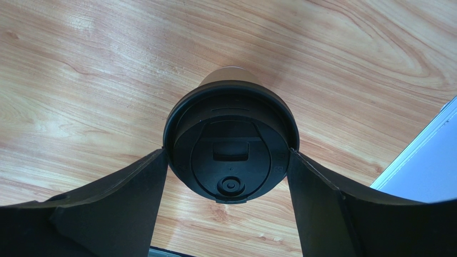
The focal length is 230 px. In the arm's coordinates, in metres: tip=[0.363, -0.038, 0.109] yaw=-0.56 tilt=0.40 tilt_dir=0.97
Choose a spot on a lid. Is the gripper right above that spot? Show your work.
Lid: at (231, 141)
Where the gripper would land: (224, 154)
Offset right in the picture ≈ 0.004 m
Offset up in the picture ≈ 0.017 m
Picture right, in the arm's axes = (cos(yaw), sin(yaw)) = (cos(-0.56), sin(-0.56)) = (0.847, -0.531)
Picture up, in the arm's axes = (-sin(yaw), cos(yaw)) = (0.531, 0.847)
Move = offset right · picture right + offset up · picture up = 0.004 · (0.847, -0.531) + 0.017 · (0.531, 0.847) = (0.012, 0.012) m
Target = tip + move = (0.363, -0.038) + (0.012, 0.012) = (0.375, -0.026) m
Length of the move = √(0.012² + 0.012²) = 0.017 m
Lined up (within 0.02 m)? 0.017 < 0.02, so yes
